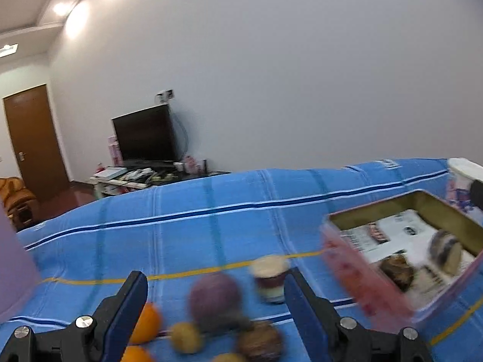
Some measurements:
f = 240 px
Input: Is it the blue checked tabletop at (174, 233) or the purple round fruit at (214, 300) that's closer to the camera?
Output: The purple round fruit
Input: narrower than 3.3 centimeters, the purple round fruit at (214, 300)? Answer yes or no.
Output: No
